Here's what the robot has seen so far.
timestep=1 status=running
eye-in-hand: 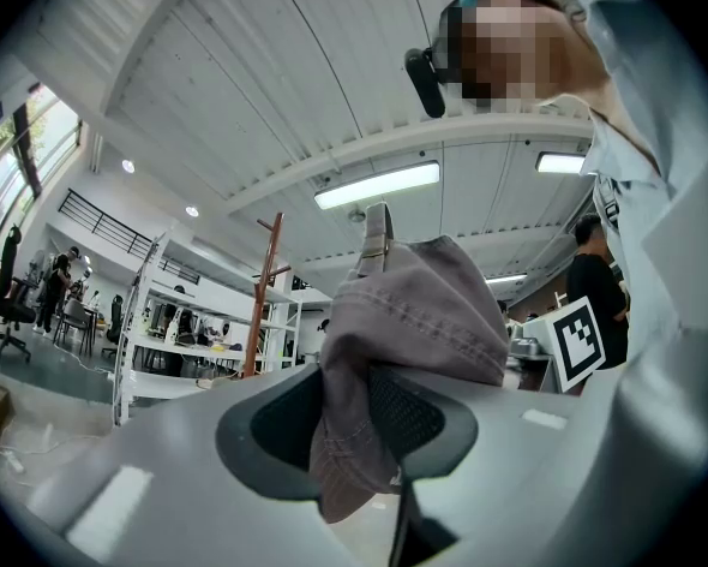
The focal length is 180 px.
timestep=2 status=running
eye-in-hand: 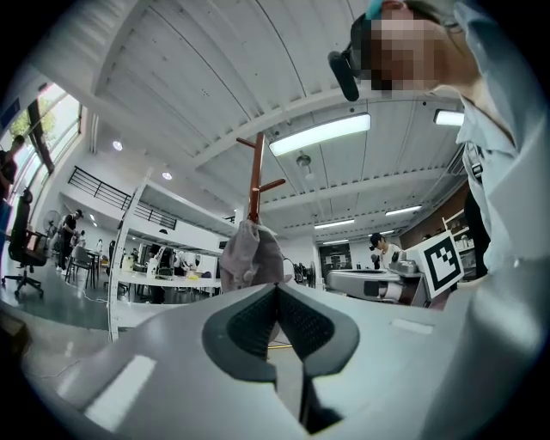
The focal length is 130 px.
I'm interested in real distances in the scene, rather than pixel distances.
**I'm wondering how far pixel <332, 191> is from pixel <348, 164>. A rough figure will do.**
74 centimeters

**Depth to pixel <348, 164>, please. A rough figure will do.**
209 centimeters

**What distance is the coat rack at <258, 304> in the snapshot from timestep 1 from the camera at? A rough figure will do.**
59 centimeters

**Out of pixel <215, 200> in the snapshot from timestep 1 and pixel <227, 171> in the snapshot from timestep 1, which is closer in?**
pixel <227, 171> in the snapshot from timestep 1

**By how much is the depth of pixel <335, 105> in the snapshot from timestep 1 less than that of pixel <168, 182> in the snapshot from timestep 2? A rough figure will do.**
300 centimeters

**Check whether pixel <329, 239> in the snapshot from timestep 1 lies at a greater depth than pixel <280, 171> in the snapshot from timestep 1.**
yep

